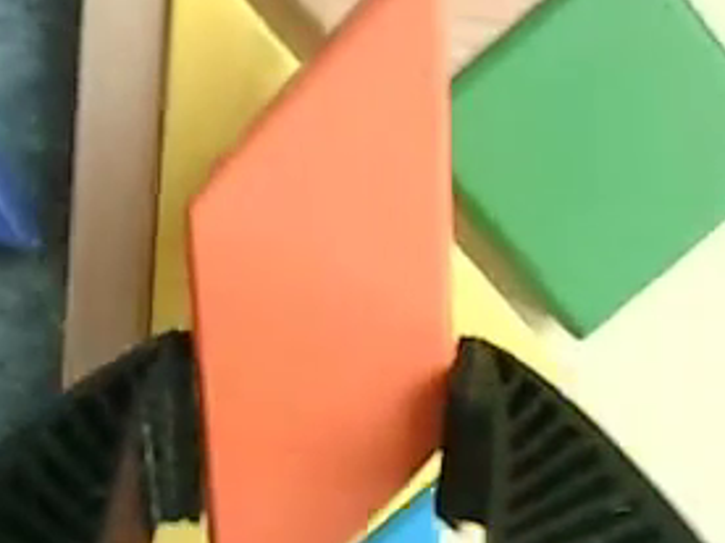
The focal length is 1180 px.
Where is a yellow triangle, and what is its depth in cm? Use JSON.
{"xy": [227, 61], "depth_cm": 13.1}
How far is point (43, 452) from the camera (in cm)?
10.1
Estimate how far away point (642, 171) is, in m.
0.138
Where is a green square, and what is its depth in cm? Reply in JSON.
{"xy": [613, 132], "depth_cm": 13.7}
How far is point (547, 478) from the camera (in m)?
0.098
